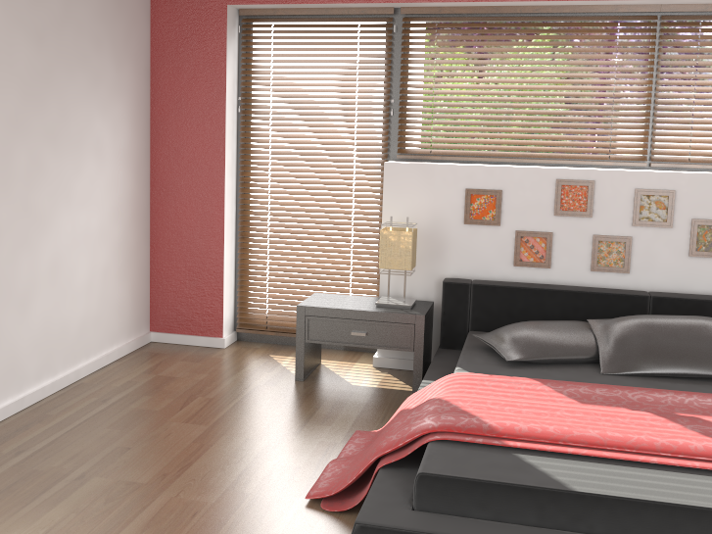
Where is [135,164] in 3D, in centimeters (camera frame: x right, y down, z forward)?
(-133, -62, 517)

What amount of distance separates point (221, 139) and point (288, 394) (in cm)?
167

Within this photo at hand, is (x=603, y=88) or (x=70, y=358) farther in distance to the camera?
(x=603, y=88)

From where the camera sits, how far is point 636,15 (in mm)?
4880

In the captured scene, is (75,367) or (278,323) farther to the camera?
(278,323)

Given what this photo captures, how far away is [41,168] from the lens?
4.17 metres

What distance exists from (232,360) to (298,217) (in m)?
0.97

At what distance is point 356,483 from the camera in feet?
11.1

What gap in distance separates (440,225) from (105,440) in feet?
7.23

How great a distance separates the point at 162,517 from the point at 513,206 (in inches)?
105

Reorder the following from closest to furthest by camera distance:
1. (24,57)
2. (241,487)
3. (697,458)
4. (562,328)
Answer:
(697,458) < (241,487) < (24,57) < (562,328)

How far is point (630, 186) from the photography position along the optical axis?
4.72 m

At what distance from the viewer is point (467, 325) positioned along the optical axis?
4.82m

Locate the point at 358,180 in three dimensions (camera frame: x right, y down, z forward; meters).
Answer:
(0.02, -0.53, 5.28)

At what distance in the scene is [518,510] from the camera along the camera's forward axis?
8.93ft

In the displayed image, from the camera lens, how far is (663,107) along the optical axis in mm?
4895

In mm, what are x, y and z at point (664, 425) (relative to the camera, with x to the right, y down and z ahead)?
(1097, 564, 3177)

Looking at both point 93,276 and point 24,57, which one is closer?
point 24,57

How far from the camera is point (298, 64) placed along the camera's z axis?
210 inches

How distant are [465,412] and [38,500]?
1600mm

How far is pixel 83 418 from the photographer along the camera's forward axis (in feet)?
13.3

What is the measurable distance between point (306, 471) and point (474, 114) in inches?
99.9

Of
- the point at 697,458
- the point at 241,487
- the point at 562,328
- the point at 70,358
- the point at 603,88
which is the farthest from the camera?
the point at 603,88
